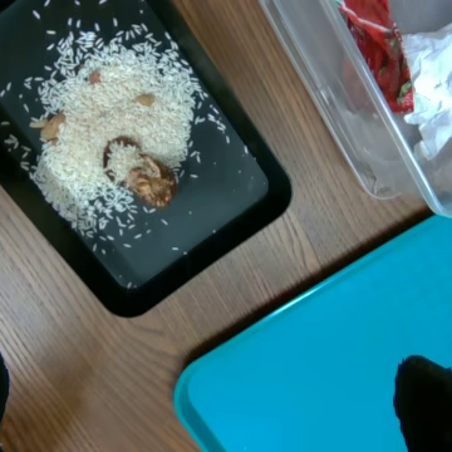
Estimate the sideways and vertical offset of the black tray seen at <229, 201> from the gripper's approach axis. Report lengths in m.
right: 0.022m / down: 0.068m
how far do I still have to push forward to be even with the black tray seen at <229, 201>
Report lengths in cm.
26.8cm
